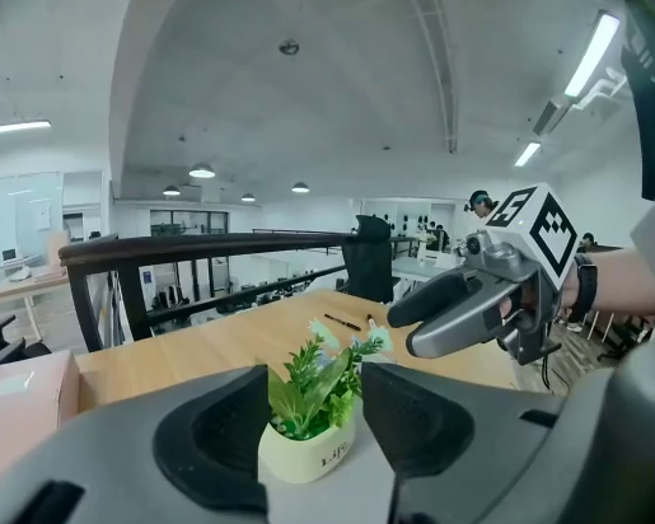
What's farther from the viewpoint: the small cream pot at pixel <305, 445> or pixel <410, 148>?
pixel <410, 148>
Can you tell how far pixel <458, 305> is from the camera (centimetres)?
14.2 cm
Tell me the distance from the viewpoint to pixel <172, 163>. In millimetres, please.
4648 mm
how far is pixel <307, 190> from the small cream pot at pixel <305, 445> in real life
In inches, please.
242.7 in
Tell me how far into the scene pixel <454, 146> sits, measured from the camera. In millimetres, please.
4009 mm
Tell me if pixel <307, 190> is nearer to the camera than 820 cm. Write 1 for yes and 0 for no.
1
